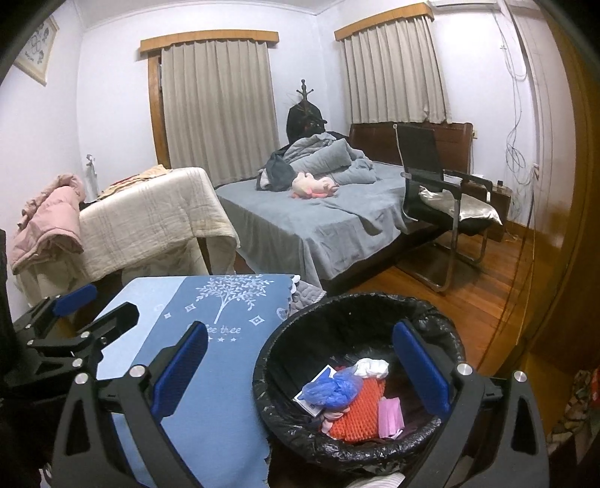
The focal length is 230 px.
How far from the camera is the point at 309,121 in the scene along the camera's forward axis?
2.809 metres

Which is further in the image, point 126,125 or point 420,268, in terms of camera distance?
point 126,125

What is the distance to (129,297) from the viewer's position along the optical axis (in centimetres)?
56.8

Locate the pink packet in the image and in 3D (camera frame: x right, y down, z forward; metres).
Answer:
(390, 416), at (0.151, 0.268, 0.294)

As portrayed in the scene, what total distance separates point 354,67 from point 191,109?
222.1 cm

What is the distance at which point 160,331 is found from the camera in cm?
44.1

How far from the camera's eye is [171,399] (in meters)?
0.073

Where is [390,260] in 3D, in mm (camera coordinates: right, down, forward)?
(602, 31, 1459)

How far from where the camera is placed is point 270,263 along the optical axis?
4.633ft

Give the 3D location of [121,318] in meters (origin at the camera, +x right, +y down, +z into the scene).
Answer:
(-0.119, 0.041, 0.115)

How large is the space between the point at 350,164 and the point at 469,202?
3.252 ft

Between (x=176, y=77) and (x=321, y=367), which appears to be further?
(x=176, y=77)

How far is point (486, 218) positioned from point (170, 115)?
306.1cm

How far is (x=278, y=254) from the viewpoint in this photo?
1247mm

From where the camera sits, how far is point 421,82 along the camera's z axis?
1750 millimetres

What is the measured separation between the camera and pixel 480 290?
1.099m

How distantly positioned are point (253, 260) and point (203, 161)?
1.623m

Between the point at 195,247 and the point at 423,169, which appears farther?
the point at 195,247
